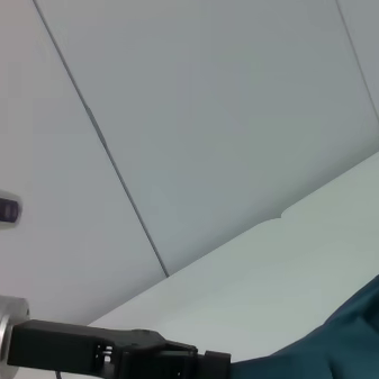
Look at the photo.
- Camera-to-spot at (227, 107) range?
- 89.9 centimeters
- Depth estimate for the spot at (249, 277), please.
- 74.7 centimeters
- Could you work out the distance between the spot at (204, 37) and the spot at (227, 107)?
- 9.4 centimeters
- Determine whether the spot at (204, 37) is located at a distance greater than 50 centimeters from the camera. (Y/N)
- Y
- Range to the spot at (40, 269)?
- 83.3 centimeters
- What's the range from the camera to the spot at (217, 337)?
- 64.2 centimeters
